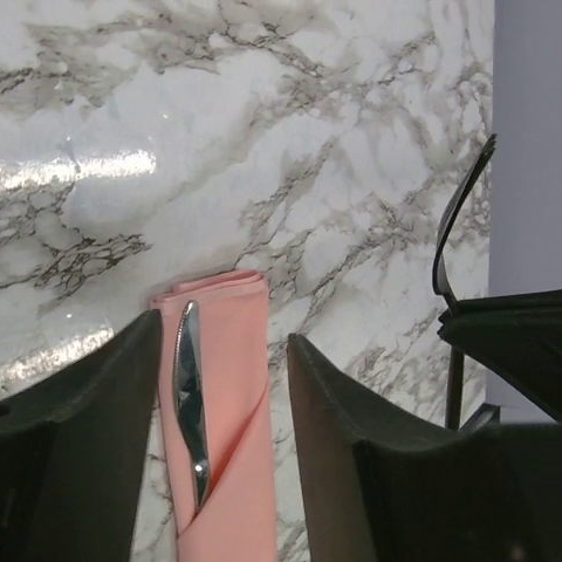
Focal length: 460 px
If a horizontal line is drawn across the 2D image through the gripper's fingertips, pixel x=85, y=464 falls below it.
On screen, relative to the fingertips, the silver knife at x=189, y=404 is lower.
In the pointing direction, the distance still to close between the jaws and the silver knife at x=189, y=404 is 0.05 m.
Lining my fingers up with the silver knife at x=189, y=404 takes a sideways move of 0.03 m left.
